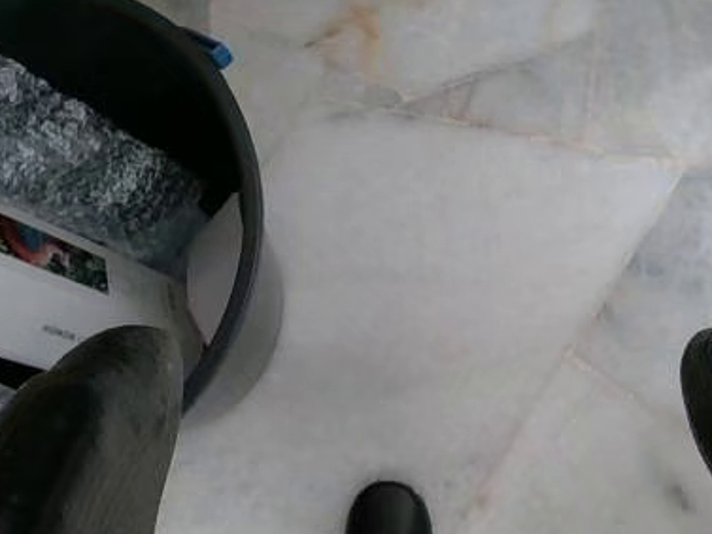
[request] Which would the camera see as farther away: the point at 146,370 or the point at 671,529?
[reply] The point at 671,529
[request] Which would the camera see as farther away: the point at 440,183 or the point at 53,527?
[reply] The point at 440,183
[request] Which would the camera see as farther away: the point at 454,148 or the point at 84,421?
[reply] The point at 454,148
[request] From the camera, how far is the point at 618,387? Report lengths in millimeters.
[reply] 651 mm
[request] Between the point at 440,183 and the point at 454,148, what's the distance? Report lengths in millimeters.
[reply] 34 mm
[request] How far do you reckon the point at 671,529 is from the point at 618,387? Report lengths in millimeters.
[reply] 122 mm
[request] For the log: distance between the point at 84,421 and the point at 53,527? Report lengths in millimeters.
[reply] 12 mm
